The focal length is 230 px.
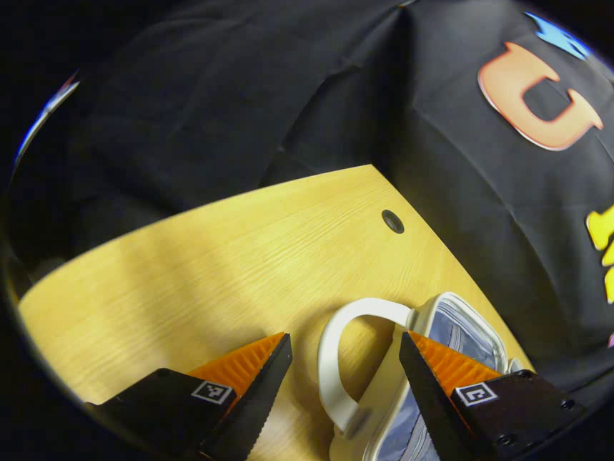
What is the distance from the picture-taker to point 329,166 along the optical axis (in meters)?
0.580

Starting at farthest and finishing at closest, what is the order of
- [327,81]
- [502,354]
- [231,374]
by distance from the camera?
1. [327,81]
2. [502,354]
3. [231,374]

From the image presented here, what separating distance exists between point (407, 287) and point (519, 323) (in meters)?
0.497

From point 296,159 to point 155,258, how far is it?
20.56 inches

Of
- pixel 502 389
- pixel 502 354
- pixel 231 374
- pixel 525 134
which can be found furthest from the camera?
pixel 525 134

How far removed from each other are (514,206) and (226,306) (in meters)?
0.548

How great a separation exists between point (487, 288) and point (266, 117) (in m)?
0.746

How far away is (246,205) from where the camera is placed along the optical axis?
0.832 feet

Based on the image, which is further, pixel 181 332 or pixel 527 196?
pixel 527 196

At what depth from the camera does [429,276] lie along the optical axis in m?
0.344

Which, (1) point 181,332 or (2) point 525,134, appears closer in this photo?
(1) point 181,332

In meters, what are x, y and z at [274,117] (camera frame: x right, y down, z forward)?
(-0.095, -0.317, 0.503)

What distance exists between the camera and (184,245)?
0.186 m

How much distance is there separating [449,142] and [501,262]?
0.343 m

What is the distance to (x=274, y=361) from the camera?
0.105m

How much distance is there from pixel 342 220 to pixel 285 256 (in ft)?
0.398

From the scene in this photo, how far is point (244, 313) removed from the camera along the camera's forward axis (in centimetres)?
17.3

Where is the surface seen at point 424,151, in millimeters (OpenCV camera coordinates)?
(247, -204, 427)

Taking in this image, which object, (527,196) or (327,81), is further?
(327,81)

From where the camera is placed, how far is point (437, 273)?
0.363 m

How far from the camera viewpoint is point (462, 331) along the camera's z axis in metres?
0.214

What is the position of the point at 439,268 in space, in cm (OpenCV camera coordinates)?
(25.3, 8.1, 37.9)

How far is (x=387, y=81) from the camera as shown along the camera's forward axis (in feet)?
1.333
